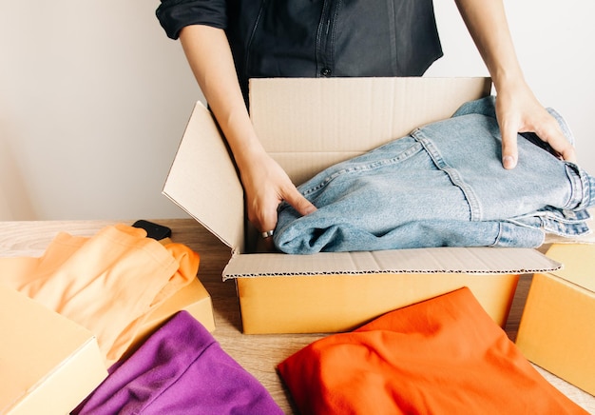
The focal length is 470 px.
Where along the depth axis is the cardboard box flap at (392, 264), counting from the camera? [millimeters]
536 mm.
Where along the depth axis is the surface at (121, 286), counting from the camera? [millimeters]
579 mm.
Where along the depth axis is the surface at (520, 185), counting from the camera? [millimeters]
625 mm.
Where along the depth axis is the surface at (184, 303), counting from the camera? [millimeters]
574 mm.
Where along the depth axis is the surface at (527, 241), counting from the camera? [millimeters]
593 mm.
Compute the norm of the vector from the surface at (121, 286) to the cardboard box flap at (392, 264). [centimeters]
32.7 cm.
